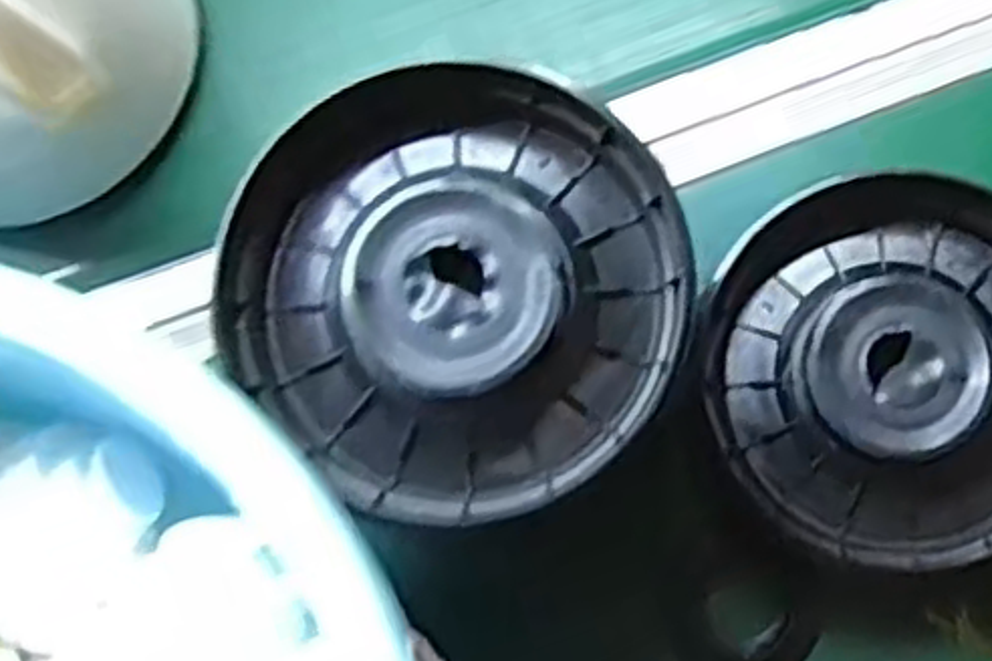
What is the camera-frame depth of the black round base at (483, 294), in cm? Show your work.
Edges: (213, 297), (695, 294)
True size across the view ≈ 15.0 cm
Size in pixels = sqrt((695 - 213)^2 + (297 - 294)^2) = 482 px
Focal length ≈ 1200 px
Depth = focal length * true size / size in pixels = 1200 * 15.0 / 482 = 37.3 cm
